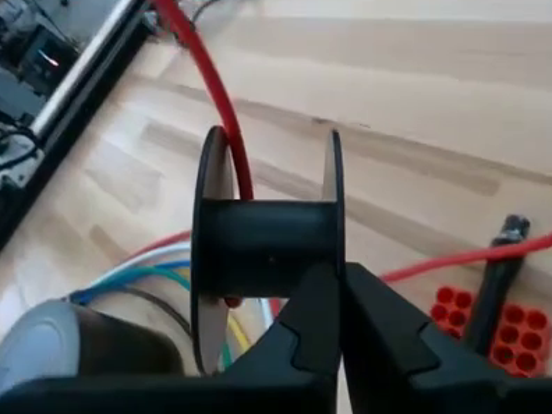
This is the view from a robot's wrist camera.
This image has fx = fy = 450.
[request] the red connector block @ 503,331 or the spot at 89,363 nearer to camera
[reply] The red connector block @ 503,331.
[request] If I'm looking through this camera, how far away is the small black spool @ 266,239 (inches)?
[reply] 4 inches.
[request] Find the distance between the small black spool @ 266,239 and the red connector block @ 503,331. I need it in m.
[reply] 0.12 meters.
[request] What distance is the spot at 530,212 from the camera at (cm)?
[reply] 20 centimeters.
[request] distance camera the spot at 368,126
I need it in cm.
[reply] 28 centimeters.
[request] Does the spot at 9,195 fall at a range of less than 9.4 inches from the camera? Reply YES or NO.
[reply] NO.
